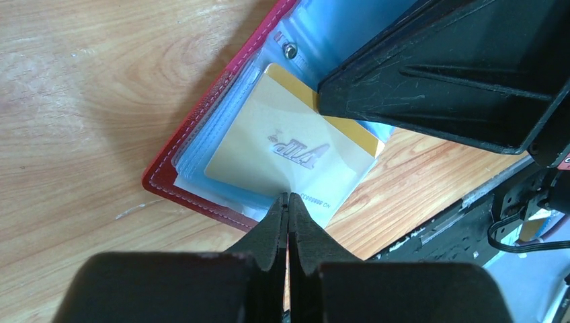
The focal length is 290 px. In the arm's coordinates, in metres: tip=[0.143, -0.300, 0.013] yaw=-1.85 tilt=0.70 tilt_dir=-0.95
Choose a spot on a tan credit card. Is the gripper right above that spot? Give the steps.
Tan credit card: at (283, 153)
Spot straight below the gripper: (279, 191)
Error right in the image ≈ -0.005 m
Error up in the image ≈ 0.027 m
Image right, in the arm's axes = (cos(yaw), sin(yaw)) = (cos(-1.85), sin(-1.85)) = (-0.276, -0.961)
Image up, in the arm's axes = (-sin(yaw), cos(yaw)) = (0.961, -0.276)
Move = error right × image right + error up × image up = -0.005 × (-0.276, -0.961) + 0.027 × (0.961, -0.276) = (0.027, -0.003) m
Goal = tip + move = (0.143, -0.300) + (0.027, -0.003) = (0.170, -0.303) m
Length of the move = √(0.027² + (-0.003)²) = 0.027 m
Lined up (within 0.02 m)? 0.027 ≥ 0.02, so no
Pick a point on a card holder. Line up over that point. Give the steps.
Card holder: at (327, 28)
Spot straight below the gripper: (279, 191)
Error right in the image ≈ 0.015 m
Error up in the image ≈ 0.080 m
Image right, in the arm's axes = (cos(yaw), sin(yaw)) = (cos(-1.85), sin(-1.85)) = (-0.276, -0.961)
Image up, in the arm's axes = (-sin(yaw), cos(yaw)) = (0.961, -0.276)
Move = error right × image right + error up × image up = 0.015 × (-0.276, -0.961) + 0.080 × (0.961, -0.276) = (0.073, -0.036) m
Goal = tip + move = (0.143, -0.300) + (0.073, -0.036) = (0.216, -0.336) m
Length of the move = √(0.073² + (-0.036)²) = 0.081 m
Lined up before the move (within 0.02 m)? 0.081 ≥ 0.02, so no
